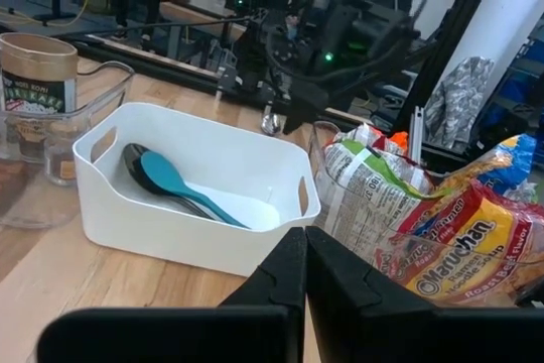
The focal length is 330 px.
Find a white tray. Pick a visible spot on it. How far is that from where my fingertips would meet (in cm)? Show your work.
Where the fingertips would meet: at (308, 241), depth ≈ 11.0 cm
White tray: at (195, 165), depth ≈ 38.6 cm
Forward = object depth − fingertip depth = 38.6 − 11.0 = 27.6 cm
Right of the fingertips ≈ -10.7 cm
Down from the fingertips ≈ -4.1 cm
Straight-line distance = √(forward² + right² + down²) = √(27.6² + (-10.7)² + (-4.1)²) = 29.9 cm
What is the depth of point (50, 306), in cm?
22.5
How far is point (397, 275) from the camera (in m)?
0.314
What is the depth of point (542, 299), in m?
0.365
